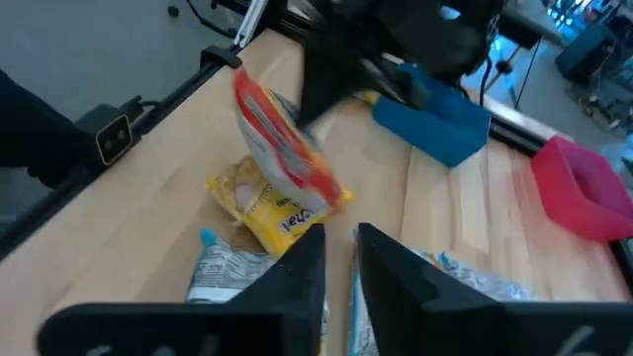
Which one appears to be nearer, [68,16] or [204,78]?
[204,78]

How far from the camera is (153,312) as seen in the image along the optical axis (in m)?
0.03

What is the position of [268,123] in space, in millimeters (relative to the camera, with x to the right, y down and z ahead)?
(-37, -45, 259)

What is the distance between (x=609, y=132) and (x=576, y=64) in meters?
0.94

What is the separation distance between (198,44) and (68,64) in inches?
25.75

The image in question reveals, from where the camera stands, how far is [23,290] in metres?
0.24

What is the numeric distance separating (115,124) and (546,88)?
436.5cm

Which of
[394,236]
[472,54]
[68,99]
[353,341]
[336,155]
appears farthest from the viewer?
[68,99]

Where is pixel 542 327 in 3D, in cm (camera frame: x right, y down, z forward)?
(2.5, 1.6, 3.5)

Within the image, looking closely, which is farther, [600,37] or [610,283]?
[600,37]

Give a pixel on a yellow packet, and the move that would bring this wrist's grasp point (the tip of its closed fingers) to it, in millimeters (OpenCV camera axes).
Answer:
[272, 207], offset (-52, 9, 209)

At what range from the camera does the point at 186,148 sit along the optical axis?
38.1 centimetres

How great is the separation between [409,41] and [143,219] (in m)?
0.28

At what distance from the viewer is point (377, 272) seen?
0.08 m

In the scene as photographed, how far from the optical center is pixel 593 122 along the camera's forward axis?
335.2 cm

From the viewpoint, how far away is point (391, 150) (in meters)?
0.52

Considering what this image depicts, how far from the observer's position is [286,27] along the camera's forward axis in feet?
2.05

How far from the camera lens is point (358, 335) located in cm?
28.1
